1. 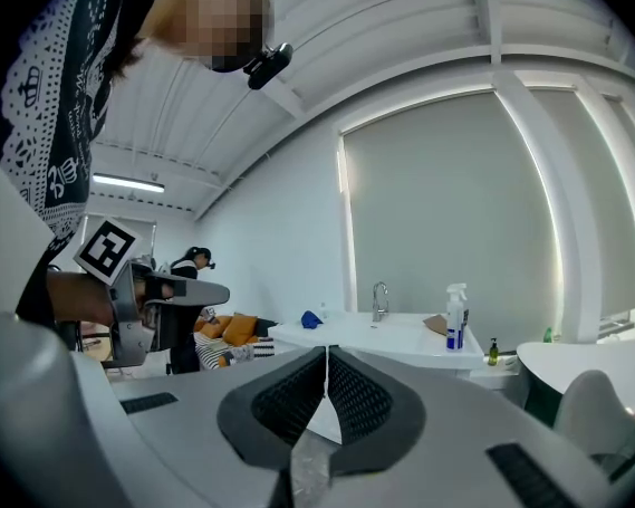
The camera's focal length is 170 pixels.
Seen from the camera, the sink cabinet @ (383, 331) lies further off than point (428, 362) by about 40 centimeters.
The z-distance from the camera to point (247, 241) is 216 centimeters.
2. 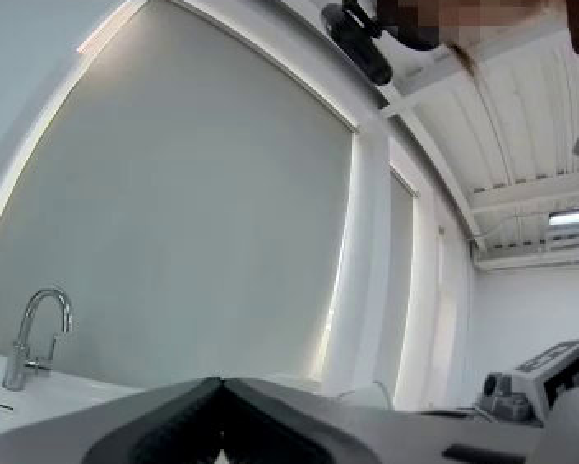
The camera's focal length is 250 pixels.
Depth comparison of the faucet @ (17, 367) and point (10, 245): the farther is point (10, 245).
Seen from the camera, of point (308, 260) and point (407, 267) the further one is point (407, 267).
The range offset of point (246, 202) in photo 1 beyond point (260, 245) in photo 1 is 36 centimeters.
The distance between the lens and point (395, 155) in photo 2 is 215 centimeters.
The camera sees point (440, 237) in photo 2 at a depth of 310 centimeters.
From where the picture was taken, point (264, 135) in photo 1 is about 193 centimeters away.
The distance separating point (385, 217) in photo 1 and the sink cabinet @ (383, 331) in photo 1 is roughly 87 centimeters.
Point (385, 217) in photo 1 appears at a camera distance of 125 centimeters.
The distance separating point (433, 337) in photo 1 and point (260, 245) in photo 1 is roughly 188 centimeters.
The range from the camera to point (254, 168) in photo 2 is 116 centimeters.
